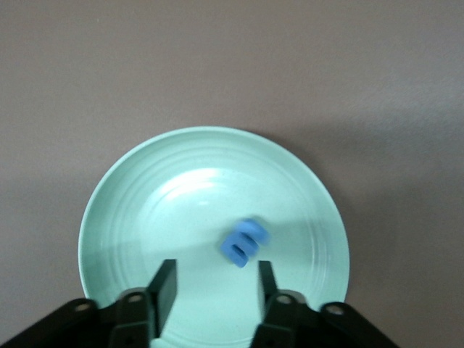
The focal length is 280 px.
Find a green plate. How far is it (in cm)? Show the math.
Pixel: (170, 201)
Opposite edges: (80, 237), (345, 237)
Size in the image = 345 − 80 = 265 px
Real size ≈ 19.4 cm
Distance from the camera = focal length × real size / size in the image = 280 × 19.4 / 265 = 20.5 cm
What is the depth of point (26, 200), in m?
0.240
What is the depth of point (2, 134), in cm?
23.6
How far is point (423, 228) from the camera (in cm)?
21.6
